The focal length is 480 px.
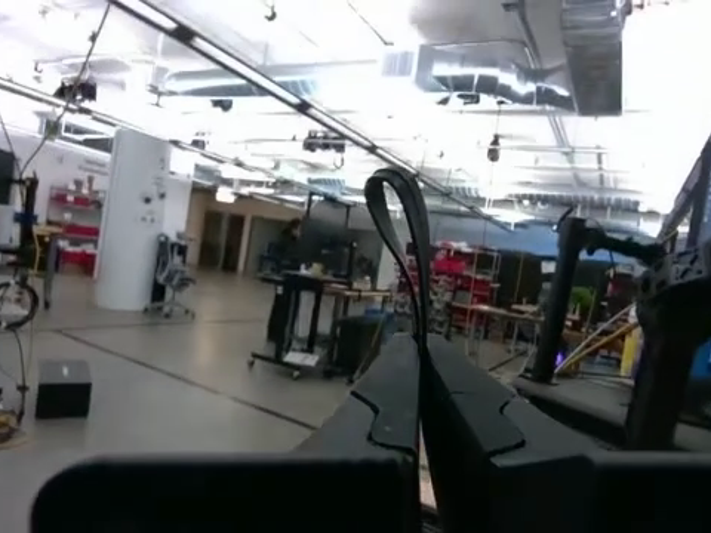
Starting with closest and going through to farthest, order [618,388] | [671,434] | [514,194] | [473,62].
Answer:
[671,434] < [618,388] < [473,62] < [514,194]

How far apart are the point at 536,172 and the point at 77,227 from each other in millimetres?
5183

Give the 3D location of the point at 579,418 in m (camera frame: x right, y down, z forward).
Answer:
(0.437, 0.295, 0.908)

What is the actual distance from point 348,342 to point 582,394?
11.299 ft

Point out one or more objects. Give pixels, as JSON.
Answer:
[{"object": "shears", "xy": [400, 209]}]

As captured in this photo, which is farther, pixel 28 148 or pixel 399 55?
pixel 28 148

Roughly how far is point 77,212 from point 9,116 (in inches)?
45.11

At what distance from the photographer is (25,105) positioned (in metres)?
5.083

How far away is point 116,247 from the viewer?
16.901 ft

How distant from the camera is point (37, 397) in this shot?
106.20 inches

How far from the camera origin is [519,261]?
4535mm

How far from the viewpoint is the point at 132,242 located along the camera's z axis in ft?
16.987

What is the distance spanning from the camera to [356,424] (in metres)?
0.066

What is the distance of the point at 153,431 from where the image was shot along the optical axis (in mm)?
2759

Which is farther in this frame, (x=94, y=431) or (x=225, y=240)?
(x=225, y=240)

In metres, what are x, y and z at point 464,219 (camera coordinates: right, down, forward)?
(1.199, -0.510, 5.228)

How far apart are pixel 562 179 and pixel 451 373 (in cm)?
545.5

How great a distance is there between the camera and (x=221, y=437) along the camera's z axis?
2830 millimetres
